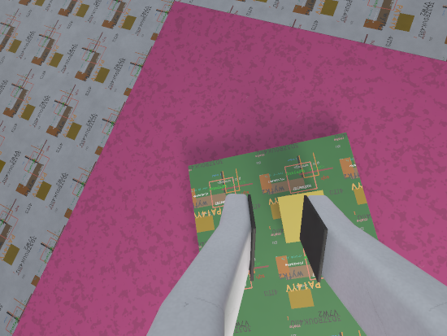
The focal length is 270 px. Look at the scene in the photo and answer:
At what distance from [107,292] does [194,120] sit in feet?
0.631

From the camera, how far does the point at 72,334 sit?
26.9 centimetres

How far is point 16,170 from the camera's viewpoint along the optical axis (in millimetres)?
1194

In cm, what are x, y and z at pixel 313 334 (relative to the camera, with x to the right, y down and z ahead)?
(7.1, 13.1, 21.4)

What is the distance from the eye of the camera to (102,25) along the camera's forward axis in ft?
4.099

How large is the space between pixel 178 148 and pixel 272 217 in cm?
12.0

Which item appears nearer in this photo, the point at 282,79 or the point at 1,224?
the point at 282,79

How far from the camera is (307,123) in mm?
258

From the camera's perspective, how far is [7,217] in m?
1.159

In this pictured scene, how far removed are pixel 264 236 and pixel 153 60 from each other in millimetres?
232

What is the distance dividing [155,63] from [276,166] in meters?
0.187

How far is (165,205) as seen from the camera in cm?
27.3

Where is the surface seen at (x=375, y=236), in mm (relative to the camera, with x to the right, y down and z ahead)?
(124, 56, 217)

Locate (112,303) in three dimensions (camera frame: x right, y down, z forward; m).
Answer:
(-0.108, 0.132, 0.266)

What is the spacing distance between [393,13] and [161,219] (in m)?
1.180

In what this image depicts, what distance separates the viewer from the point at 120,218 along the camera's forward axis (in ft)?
0.920

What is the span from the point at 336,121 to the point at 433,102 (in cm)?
8.6

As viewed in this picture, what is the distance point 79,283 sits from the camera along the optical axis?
0.908 feet

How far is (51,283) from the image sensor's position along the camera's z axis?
28.3 cm
